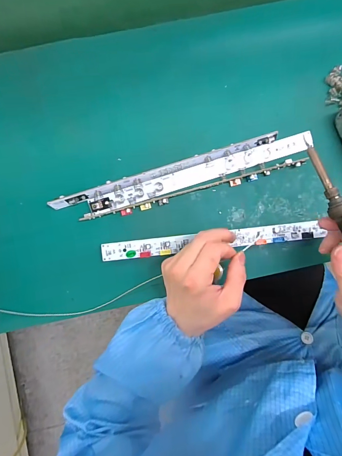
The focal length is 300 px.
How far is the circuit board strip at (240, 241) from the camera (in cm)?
36.9
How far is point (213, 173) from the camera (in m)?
0.369
